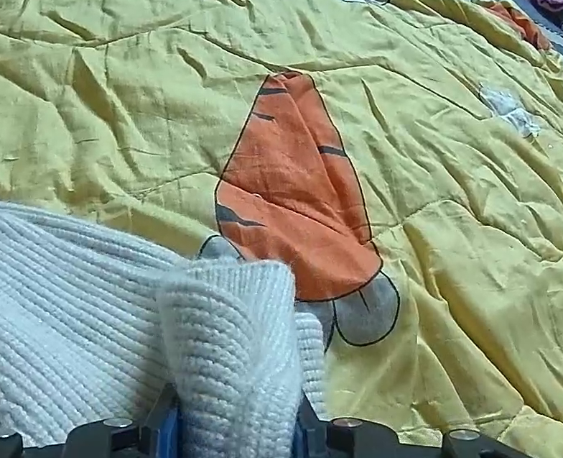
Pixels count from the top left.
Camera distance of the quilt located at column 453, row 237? Looks like 32.5 cm.
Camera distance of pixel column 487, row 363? Looks like 27.0 cm.
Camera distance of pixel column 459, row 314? Looks like 28.6 cm.
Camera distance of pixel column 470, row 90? Looks like 46.0 cm.
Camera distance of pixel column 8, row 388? Looks like 12.9 cm.
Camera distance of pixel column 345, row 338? Looks like 25.3 cm.
